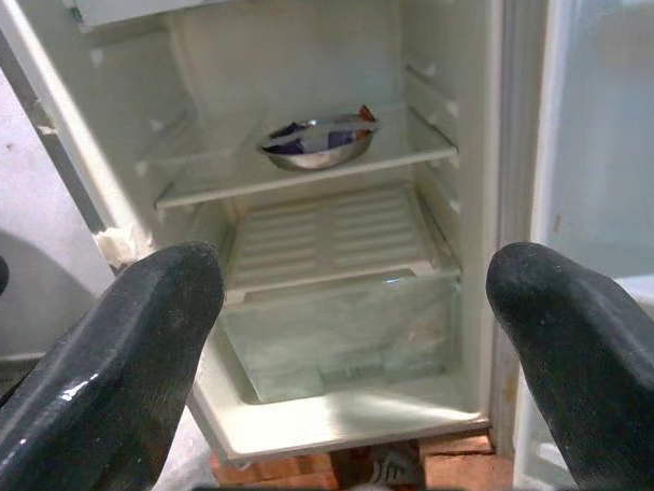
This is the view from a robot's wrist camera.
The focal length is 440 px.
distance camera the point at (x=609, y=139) 33.8 centimeters
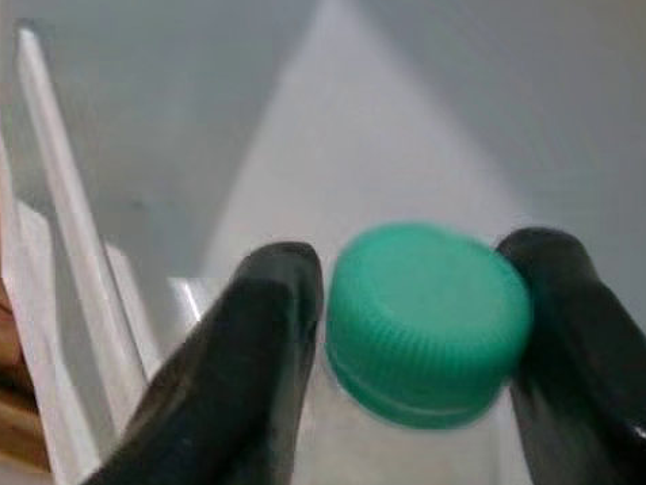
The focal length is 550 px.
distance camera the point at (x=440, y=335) 7.3 centimeters
